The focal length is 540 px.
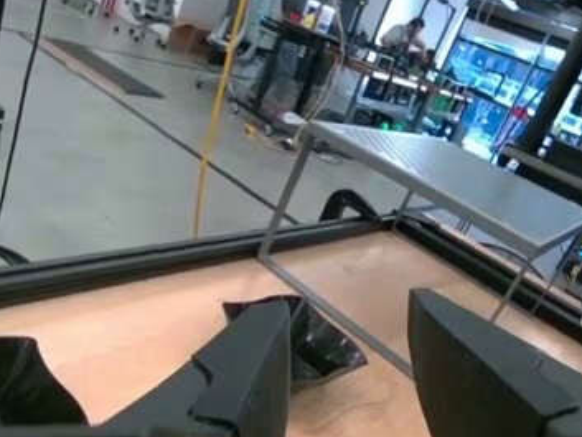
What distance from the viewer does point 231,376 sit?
70 mm

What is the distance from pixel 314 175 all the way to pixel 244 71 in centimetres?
141.4

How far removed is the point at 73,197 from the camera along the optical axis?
2.270m

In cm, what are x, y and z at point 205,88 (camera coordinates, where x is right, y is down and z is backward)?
(-78.6, -119.4, -488.8)

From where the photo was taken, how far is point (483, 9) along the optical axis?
4.231m

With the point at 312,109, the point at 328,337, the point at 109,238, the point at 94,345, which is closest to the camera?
the point at 94,345

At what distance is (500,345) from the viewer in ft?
0.254

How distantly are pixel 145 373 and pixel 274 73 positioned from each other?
388.1cm

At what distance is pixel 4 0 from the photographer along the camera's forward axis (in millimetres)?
2490

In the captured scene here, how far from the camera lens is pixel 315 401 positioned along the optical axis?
1.251ft

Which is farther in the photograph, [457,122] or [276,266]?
[457,122]

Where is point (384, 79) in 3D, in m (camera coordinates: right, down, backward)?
(0.734, -1.083, -4.160)

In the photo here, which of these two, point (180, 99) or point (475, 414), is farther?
point (180, 99)

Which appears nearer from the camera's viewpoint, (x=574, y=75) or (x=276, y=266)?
(x=276, y=266)

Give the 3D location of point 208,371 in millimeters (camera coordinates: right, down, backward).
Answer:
(-11, 20, -71)

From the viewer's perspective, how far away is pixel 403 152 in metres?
0.523

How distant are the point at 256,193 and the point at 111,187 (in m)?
0.858

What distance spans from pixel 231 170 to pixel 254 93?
1215mm

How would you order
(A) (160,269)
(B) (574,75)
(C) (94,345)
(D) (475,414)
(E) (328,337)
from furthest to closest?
(B) (574,75) → (A) (160,269) → (E) (328,337) → (C) (94,345) → (D) (475,414)

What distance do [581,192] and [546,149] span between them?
0.124 meters

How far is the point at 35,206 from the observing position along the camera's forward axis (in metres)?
2.098

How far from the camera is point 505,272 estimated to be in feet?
2.462

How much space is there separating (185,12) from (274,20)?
1698 mm
